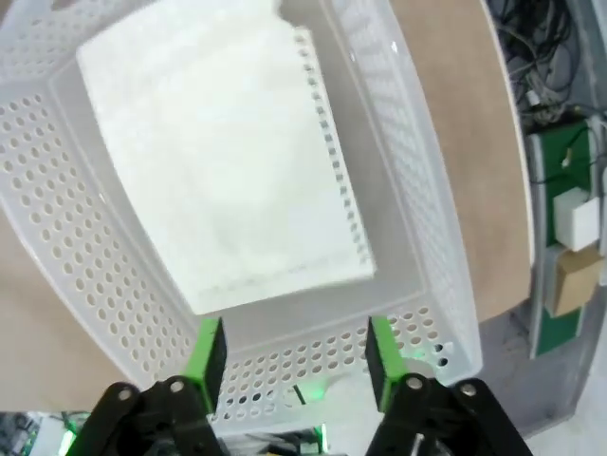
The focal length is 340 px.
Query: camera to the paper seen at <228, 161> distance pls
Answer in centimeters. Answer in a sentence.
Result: The estimated depth of the paper seen at <228, 161> from the camera is 20.2 centimeters.
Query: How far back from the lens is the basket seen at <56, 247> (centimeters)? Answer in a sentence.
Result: The estimated depth of the basket seen at <56, 247> from the camera is 16.6 centimeters.
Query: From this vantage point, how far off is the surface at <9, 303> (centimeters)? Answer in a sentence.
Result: Measured from the camera, the surface at <9, 303> is 27.1 centimeters away.
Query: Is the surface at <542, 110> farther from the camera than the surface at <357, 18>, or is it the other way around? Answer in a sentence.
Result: Between the surface at <542, 110> and the surface at <357, 18>, the more distant from the lens is the surface at <542, 110>.
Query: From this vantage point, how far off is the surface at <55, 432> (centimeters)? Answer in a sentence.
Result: From the look of it, the surface at <55, 432> is 60.9 centimeters from the camera.
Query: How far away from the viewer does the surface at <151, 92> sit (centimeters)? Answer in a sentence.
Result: From the lens, the surface at <151, 92> is about 18.1 centimeters away.
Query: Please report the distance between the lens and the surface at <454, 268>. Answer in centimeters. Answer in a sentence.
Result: From the look of it, the surface at <454, 268> is 15.0 centimeters from the camera.
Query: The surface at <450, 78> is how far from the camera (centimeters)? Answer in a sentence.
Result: Relative to the camera, the surface at <450, 78> sits at a depth of 17.5 centimeters.
